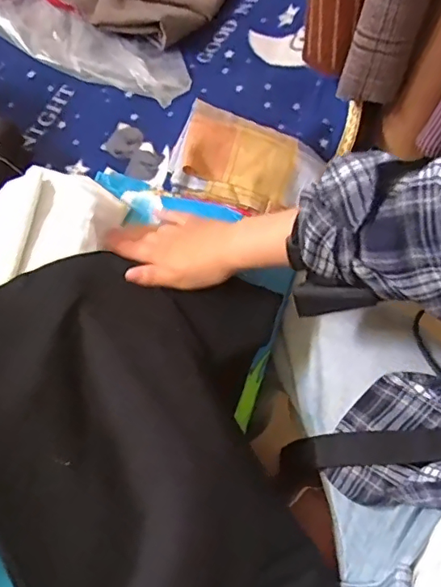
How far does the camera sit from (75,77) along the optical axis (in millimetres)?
699

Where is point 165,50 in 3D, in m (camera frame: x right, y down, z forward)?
(-0.077, -0.327, 0.729)

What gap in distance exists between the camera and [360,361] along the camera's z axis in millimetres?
499

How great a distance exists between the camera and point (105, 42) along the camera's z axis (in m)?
0.730

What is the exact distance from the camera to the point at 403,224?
1.165 feet

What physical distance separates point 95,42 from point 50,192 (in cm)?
28.3

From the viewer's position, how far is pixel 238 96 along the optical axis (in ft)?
2.307

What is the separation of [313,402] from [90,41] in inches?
22.35

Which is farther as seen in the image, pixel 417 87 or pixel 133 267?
pixel 417 87

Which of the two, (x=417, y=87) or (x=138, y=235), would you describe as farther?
(x=417, y=87)

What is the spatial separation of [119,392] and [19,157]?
13.08 inches

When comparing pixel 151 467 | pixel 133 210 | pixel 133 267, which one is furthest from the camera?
pixel 133 210

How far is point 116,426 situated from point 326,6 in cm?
49.0

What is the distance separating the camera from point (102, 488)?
0.414 metres

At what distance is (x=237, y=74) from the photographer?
0.721m

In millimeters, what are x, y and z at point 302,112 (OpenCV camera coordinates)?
(101, -226, 688)

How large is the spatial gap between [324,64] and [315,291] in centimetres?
32.5

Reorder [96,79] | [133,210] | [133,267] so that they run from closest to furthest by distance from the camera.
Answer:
[133,267] < [133,210] < [96,79]

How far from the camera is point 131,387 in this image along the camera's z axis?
1.460 ft

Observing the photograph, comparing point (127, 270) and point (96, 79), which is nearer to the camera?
point (127, 270)

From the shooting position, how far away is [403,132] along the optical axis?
2.204 ft

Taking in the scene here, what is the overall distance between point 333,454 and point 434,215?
0.239 metres

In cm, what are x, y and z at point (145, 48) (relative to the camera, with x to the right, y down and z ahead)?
(-10.5, -33.3, 73.5)
